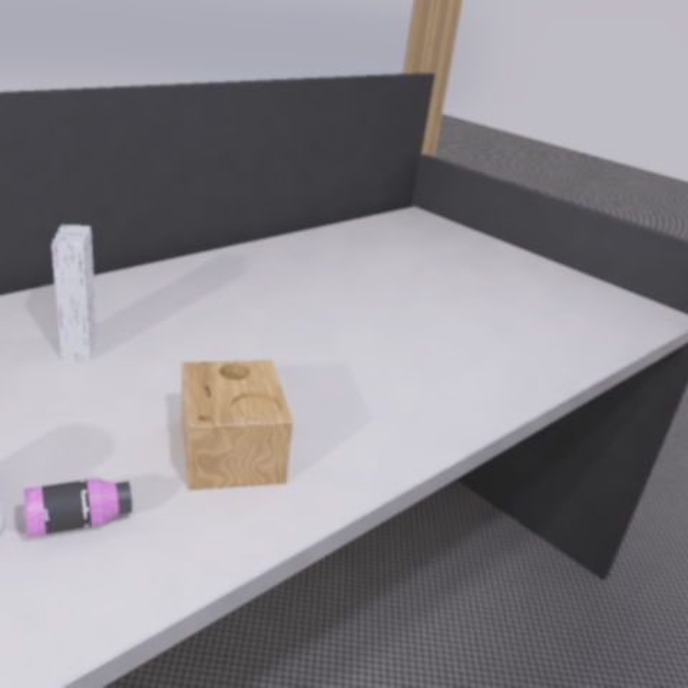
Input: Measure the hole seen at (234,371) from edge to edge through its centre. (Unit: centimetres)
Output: 3.5
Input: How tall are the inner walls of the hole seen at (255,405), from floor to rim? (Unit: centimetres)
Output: 0.6
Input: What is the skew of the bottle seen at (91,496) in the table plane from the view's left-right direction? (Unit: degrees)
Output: 23
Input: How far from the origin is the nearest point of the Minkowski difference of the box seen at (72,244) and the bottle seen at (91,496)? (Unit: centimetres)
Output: 27.0
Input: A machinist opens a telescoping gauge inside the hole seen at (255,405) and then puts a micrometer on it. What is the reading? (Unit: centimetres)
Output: 5.1
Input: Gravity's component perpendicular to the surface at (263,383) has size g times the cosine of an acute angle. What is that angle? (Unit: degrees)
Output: 0
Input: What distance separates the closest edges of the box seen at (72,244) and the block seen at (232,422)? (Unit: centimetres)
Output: 17.4
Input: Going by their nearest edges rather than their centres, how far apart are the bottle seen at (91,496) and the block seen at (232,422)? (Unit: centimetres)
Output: 6.0
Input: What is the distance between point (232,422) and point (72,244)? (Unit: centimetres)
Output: 31.3
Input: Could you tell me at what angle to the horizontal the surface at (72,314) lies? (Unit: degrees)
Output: 90
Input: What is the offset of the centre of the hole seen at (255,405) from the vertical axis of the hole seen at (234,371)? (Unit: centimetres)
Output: 6.8
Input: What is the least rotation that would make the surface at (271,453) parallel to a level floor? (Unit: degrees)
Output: 90
